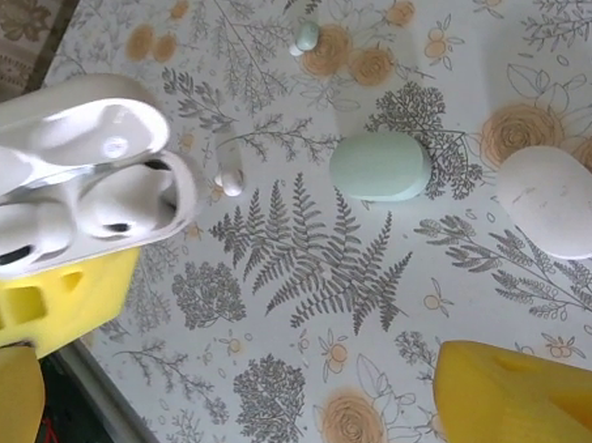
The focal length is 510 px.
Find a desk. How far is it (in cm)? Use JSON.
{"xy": [542, 33], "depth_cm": 28.6}
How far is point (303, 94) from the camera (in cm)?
37.8
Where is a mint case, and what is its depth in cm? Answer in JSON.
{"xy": [383, 166], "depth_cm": 30.0}
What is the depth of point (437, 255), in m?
0.296
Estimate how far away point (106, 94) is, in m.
0.102
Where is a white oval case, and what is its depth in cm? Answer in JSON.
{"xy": [558, 203], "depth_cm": 24.0}
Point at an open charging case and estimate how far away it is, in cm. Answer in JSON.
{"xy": [59, 188], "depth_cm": 12.0}
